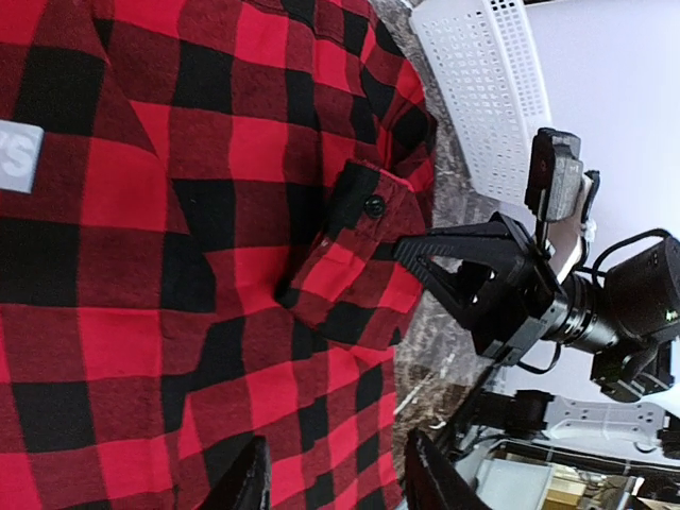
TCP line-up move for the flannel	Left 0.062 m and up 0.002 m
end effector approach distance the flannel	0.082 m
